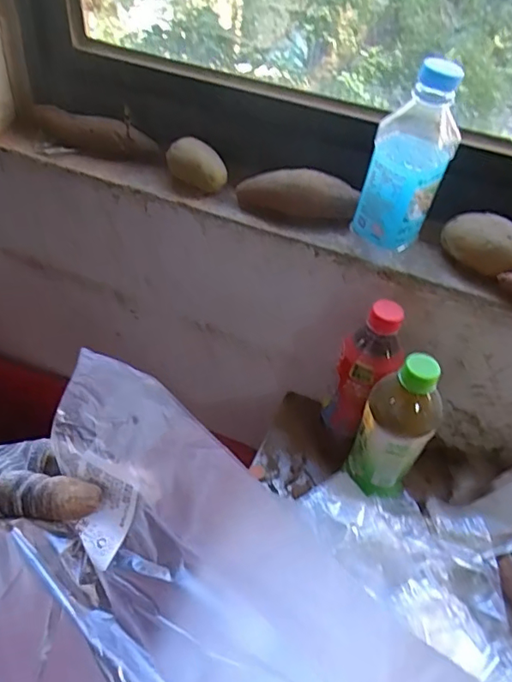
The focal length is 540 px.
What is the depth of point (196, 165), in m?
0.560
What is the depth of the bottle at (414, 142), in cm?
46.1
